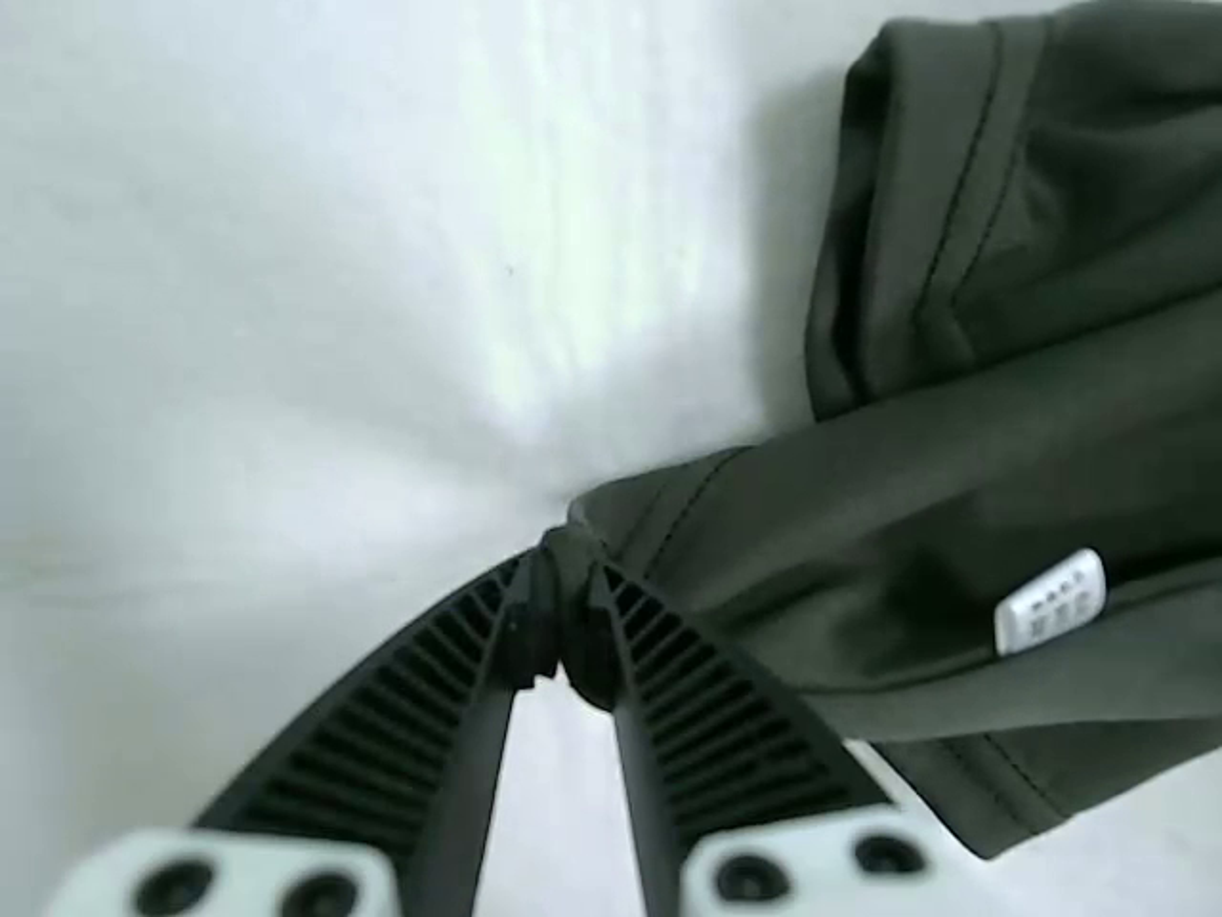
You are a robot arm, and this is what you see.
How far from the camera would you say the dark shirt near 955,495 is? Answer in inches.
approximately 5.4 in
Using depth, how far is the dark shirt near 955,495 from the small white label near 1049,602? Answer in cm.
approximately 2.5 cm
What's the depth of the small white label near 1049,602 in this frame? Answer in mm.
approximately 143 mm
